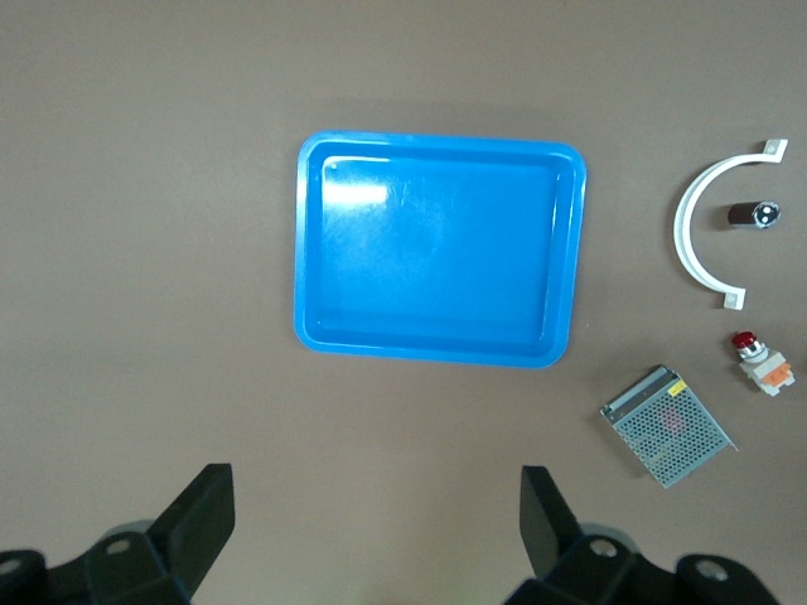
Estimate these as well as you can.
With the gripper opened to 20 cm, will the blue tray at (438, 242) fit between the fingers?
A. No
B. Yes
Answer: A
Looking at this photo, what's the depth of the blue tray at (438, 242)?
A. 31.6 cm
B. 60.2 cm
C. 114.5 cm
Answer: B
